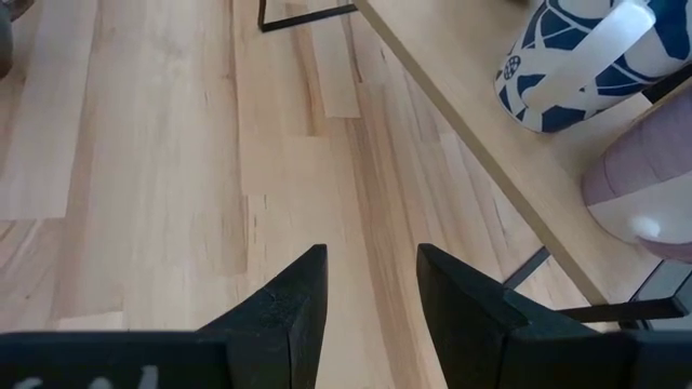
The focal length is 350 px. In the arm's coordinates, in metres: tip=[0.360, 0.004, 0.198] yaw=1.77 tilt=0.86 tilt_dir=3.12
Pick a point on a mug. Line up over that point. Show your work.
Mug: at (597, 48)
Going straight down, the gripper lands at: (293, 330)
Gap right in the picture ≈ 0.108 m
Gap up in the picture ≈ 0.105 m
Picture right, in the arm's axes = (cos(yaw), sin(yaw)) = (cos(1.77), sin(1.77)) = (-0.198, 0.980)
Picture up, in the arm's axes = (-sin(yaw), cos(yaw)) = (-0.980, -0.198)
Move = gap right × picture right + gap up × picture up = 0.108 × (-0.198, 0.980) + 0.105 × (-0.980, -0.198) = (-0.124, 0.085) m
New position = tip + move = (0.360, 0.004) + (-0.124, 0.085) = (0.236, 0.089) m
Distance to move = √((-0.124)² + 0.085²) = 0.150 m
Lined up before moving (within 0.02 m)? 0.150 ≥ 0.02, so no
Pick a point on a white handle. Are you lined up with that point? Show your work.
White handle: at (628, 22)
Going straight down, the gripper lands at: (293, 330)
Gap right in the picture ≈ 0.114 m
Gap up in the picture ≈ 0.109 m
Picture right, in the arm's axes = (cos(yaw), sin(yaw)) = (cos(1.77), sin(1.77)) = (-0.198, 0.980)
Picture up, in the arm's axes = (-sin(yaw), cos(yaw)) = (-0.980, -0.198)
Move = gap right × picture right + gap up × picture up = 0.114 × (-0.198, 0.980) + 0.109 × (-0.980, -0.198) = (-0.129, 0.090) m
New position = tip + move = (0.360, 0.004) + (-0.129, 0.090) = (0.231, 0.094) m
Distance to move = √((-0.129)² + 0.090²) = 0.157 m
Lined up (within 0.02 m)? 0.157 ≥ 0.02, so no
